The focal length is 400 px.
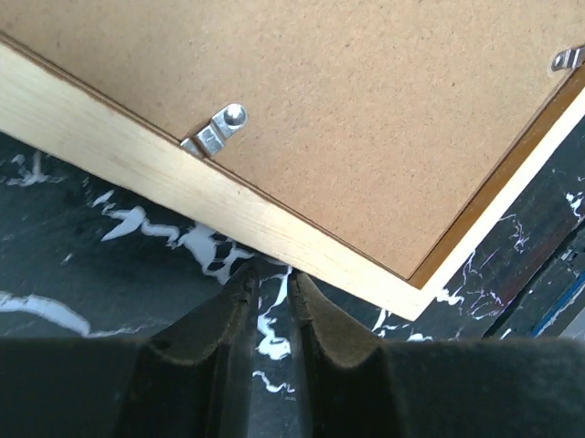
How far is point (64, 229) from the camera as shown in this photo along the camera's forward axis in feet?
0.351

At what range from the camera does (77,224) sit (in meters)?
0.108

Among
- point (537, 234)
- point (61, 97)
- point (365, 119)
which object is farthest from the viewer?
point (537, 234)

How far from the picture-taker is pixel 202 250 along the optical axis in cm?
13.4

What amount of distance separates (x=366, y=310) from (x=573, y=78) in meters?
0.145

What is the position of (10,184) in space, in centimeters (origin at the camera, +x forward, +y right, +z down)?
(9.5, -7.0, -0.9)

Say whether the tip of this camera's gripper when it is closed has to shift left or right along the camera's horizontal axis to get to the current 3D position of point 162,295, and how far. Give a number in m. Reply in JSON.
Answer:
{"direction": "left", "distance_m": 0.037}

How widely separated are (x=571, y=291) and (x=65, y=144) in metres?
0.396

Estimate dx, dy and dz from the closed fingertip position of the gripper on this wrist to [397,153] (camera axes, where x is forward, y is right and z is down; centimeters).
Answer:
(0.3, 4.8, -4.4)

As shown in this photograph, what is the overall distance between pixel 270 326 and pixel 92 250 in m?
0.084

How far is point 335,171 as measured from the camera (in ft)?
0.462

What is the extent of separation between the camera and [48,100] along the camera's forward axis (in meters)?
0.084

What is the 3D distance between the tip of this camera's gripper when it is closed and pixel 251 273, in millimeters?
18

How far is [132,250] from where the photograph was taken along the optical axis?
121 mm

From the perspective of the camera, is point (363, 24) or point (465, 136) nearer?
point (363, 24)

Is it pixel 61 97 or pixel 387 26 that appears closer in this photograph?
pixel 61 97

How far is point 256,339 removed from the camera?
0.170m

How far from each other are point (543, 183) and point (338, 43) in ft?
0.573

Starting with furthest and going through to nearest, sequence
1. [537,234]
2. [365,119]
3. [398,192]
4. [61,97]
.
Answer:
[537,234], [398,192], [365,119], [61,97]

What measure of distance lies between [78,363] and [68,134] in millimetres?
75

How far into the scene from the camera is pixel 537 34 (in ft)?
0.524

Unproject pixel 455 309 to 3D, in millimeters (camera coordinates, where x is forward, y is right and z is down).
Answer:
(252, 103, 58)

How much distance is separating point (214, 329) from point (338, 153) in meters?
0.079

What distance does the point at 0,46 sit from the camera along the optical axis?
76 millimetres

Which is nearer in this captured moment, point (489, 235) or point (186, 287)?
point (186, 287)

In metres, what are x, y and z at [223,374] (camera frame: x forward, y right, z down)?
(0.071, -0.013, 0.028)

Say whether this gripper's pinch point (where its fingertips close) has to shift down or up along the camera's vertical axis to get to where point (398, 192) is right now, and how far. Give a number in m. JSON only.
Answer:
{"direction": "up", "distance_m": 0.030}
